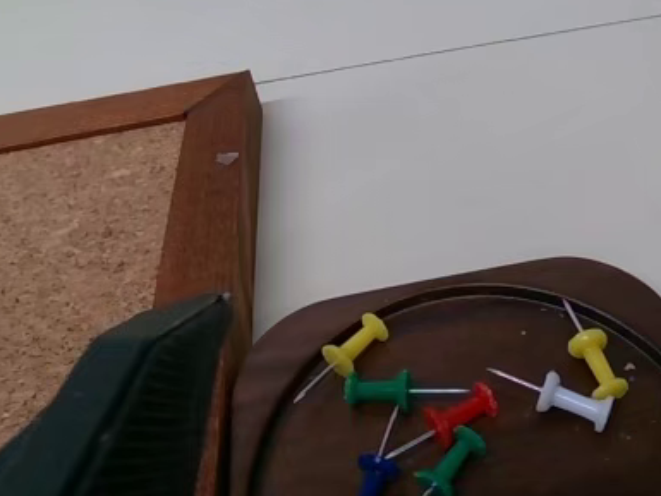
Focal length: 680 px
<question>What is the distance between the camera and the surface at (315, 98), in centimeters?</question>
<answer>~22.6 cm.</answer>
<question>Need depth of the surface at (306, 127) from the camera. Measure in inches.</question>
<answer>~8.5 in.</answer>
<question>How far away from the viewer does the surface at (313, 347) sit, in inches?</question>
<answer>~5.8 in.</answer>
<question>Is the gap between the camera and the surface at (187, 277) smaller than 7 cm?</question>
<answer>No.</answer>
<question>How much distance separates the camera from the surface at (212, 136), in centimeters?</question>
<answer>~19.6 cm.</answer>
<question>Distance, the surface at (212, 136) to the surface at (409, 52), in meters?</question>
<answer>~0.083 m.</answer>
